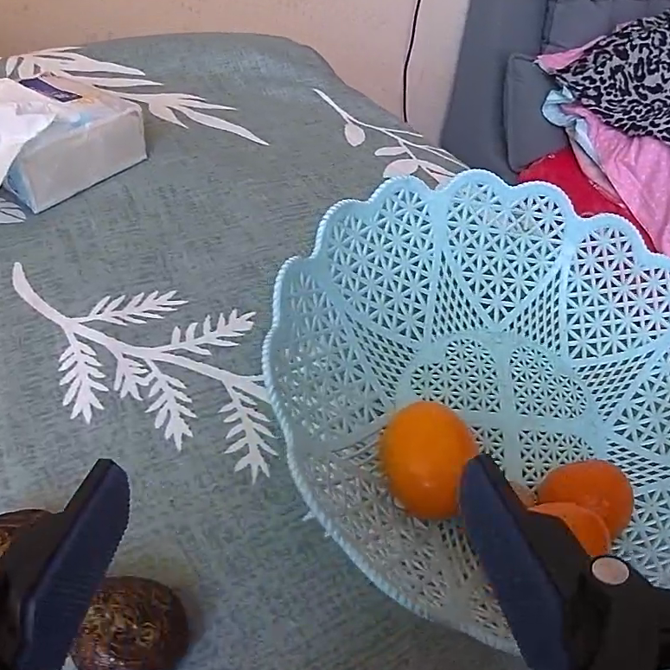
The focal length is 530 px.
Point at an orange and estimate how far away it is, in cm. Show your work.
Location: (426, 441)
Edge pixels: (406, 509), (443, 405)
Span in pixels = √((443 − 406)² + (509 − 405)²) = 110 px
True span ≈ 3.9 cm
Depth = focal length × true span ÷ span in pixels = 530 × 3.9 ÷ 110 = 18.8 cm
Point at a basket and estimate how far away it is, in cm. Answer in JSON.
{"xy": [474, 293], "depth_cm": 25.6}
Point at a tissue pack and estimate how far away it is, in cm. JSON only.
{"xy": [94, 137], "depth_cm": 29.2}
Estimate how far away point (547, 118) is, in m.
1.225
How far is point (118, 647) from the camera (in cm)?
12.9
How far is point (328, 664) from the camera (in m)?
0.150
